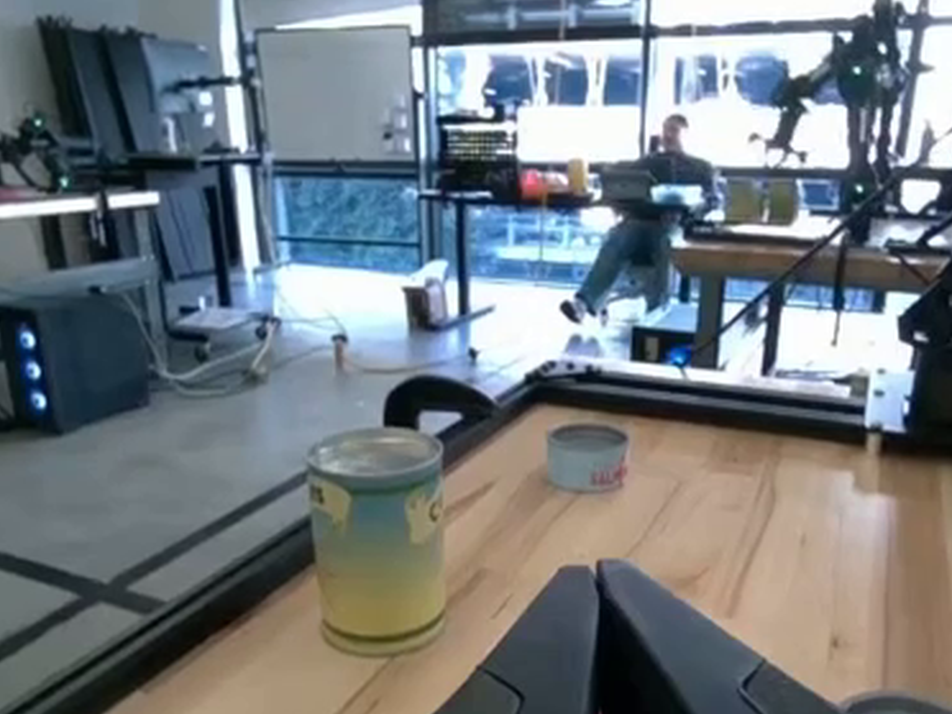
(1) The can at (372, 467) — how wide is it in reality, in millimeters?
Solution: Approximately 63 mm.
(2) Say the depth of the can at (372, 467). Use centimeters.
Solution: Approximately 39.8 cm.
